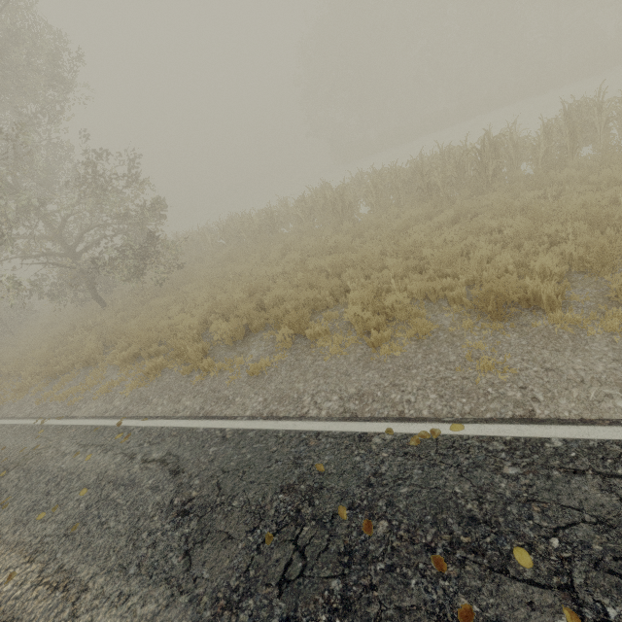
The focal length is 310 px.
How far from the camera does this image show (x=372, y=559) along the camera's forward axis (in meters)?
2.85

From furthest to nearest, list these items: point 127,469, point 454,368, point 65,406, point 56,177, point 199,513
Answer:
point 56,177
point 65,406
point 127,469
point 454,368
point 199,513

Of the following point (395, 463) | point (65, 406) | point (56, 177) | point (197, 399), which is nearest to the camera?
point (395, 463)

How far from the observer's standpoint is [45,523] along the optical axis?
4793mm

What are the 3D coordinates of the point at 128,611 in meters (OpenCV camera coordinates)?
(-1.89, 3.12, 3.23)

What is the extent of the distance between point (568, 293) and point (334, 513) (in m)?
4.98

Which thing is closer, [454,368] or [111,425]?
[454,368]

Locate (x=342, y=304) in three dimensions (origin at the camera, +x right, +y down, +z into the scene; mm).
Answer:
(808, -162, 7957)

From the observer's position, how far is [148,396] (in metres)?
7.48

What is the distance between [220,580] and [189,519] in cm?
98

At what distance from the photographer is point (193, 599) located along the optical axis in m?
3.10

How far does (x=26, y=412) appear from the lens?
9.37 meters

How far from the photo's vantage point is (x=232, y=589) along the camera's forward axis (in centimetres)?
305

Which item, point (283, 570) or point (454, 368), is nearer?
point (283, 570)

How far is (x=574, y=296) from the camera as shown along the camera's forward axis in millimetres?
4926

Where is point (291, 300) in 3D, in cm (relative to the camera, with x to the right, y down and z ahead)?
(-56, -29, 880)

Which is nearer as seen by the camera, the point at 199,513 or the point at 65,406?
the point at 199,513

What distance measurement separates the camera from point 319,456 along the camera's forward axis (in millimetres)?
4043

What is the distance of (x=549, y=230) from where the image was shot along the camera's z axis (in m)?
6.58

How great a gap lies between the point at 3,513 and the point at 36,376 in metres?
7.72

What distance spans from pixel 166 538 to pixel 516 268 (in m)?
7.31

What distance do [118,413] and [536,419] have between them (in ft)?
26.4

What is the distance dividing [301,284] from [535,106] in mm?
27339
